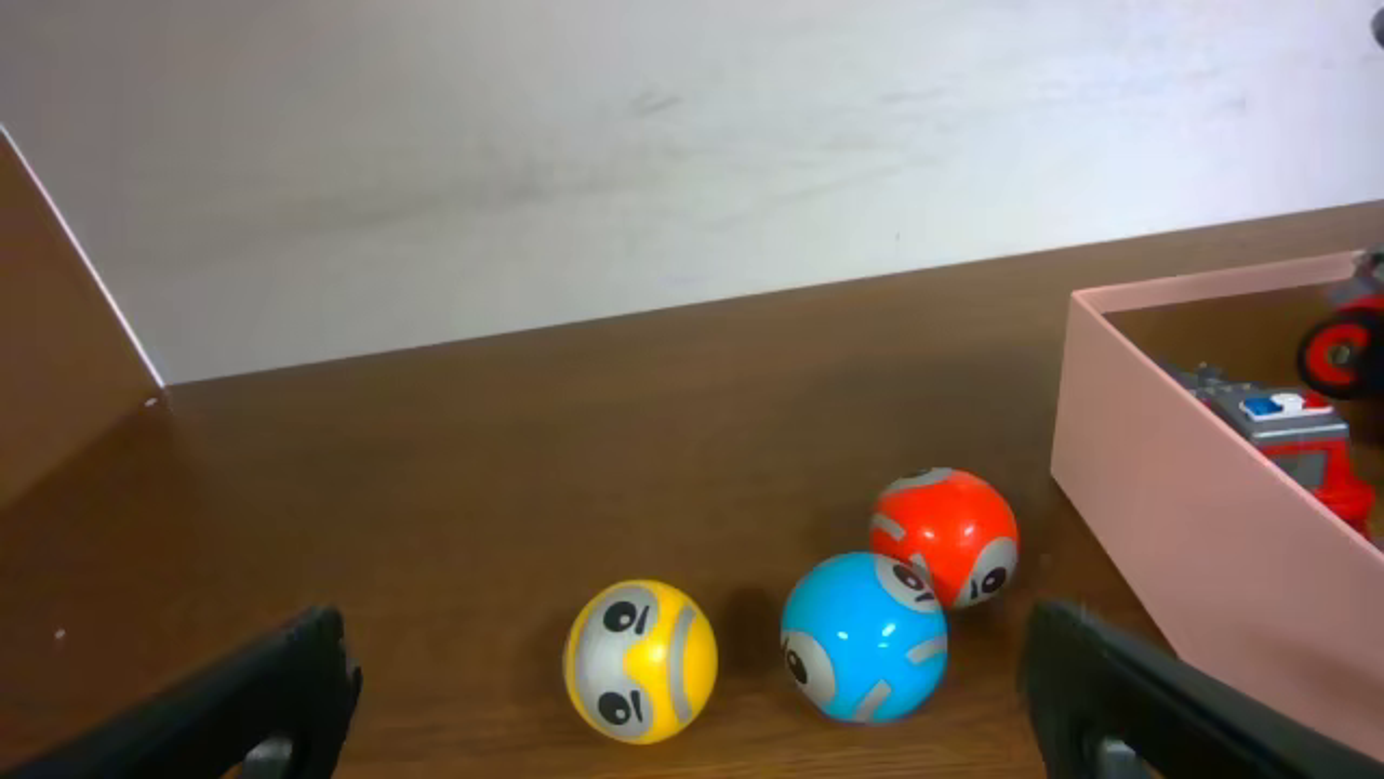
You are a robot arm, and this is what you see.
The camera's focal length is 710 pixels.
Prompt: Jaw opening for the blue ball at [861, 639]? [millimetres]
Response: I'd say 56 millimetres.

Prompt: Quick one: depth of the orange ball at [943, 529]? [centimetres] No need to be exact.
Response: 27 centimetres, roughly.

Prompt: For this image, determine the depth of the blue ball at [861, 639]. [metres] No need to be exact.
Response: It's roughly 0.23 metres from the lens.

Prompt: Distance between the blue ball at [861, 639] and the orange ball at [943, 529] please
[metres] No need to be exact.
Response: About 0.06 metres, straight-line.

